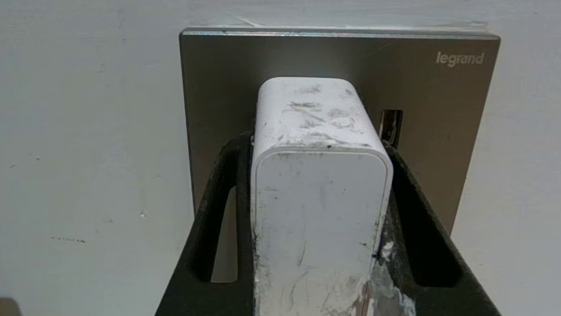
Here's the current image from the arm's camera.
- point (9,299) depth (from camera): 17.2 cm
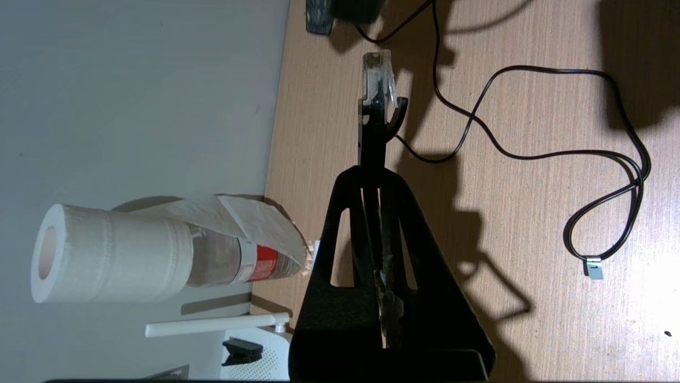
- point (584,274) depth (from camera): 32.8 cm
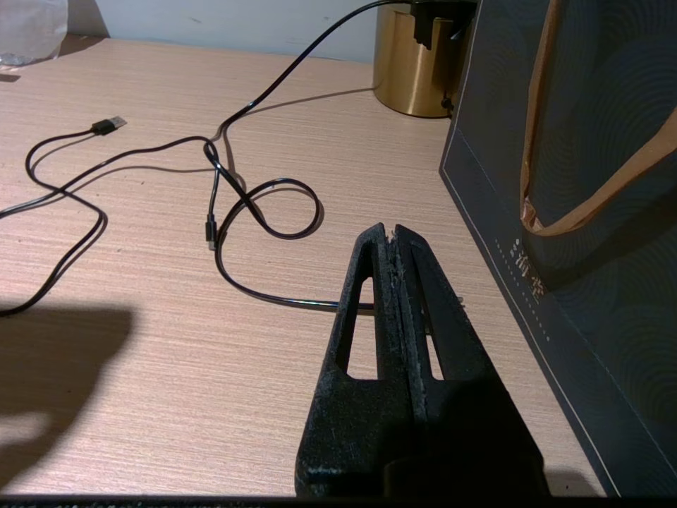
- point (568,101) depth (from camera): 24.1 cm
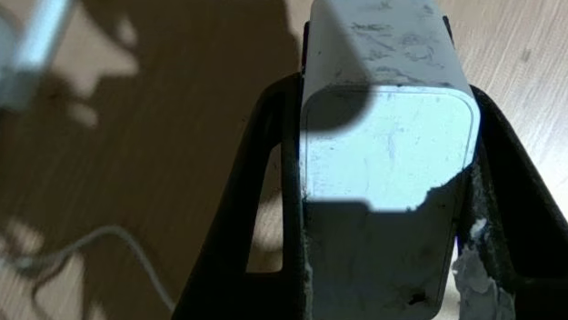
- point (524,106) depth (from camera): 29.6 cm
